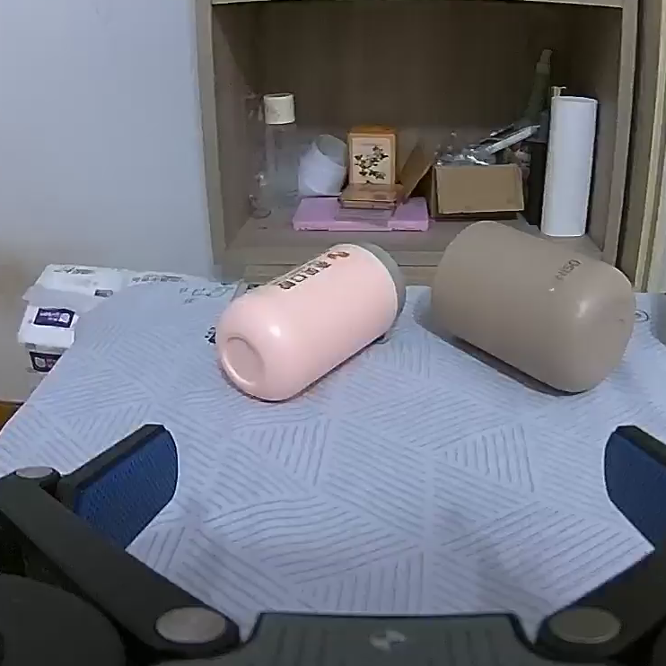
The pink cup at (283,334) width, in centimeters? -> about 5.9 cm
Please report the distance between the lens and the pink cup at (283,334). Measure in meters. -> about 0.337 m
